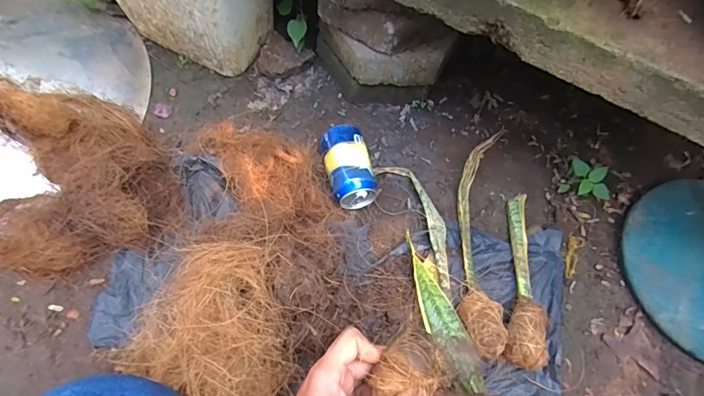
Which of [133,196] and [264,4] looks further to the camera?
[264,4]

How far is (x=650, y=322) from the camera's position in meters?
0.549

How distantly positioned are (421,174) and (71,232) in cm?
47.4

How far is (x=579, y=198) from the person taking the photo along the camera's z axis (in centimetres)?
61.8

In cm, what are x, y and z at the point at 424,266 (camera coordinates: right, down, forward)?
(10.0, 9.5, 55.6)

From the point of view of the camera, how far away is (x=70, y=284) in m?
0.525

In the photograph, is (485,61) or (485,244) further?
(485,61)

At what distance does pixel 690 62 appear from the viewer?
1.161 feet

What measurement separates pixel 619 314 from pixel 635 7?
396 millimetres

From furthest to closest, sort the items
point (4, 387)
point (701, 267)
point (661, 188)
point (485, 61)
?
point (485, 61)
point (661, 188)
point (701, 267)
point (4, 387)

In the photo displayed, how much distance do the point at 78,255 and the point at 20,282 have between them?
0.303 feet

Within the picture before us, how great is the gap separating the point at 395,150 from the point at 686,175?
47.0 cm

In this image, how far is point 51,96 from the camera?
0.516 meters

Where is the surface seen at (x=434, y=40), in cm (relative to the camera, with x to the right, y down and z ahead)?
(11.8, -22.6, 57.4)

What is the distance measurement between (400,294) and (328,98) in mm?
350

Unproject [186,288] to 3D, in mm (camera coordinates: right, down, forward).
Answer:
(-181, 99, 438)

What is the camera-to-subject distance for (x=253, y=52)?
68.8 centimetres

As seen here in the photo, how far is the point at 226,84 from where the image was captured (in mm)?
691

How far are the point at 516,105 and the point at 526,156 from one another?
9.5 centimetres

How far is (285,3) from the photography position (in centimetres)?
66.5

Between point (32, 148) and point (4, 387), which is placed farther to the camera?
point (32, 148)

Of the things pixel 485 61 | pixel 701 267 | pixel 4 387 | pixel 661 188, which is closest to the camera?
pixel 4 387

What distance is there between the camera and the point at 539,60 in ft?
1.301
